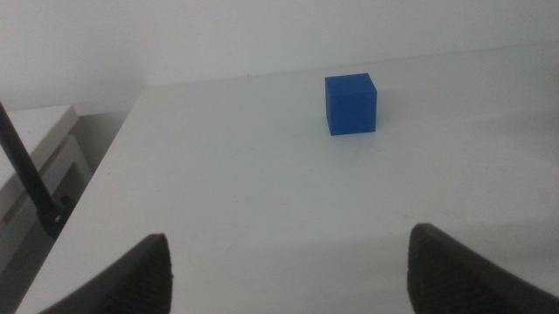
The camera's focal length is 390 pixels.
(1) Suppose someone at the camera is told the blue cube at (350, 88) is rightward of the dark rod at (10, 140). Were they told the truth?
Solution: yes
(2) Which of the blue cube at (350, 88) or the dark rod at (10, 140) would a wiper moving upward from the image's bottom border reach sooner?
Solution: the dark rod
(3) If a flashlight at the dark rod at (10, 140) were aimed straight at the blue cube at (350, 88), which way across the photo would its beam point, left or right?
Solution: right
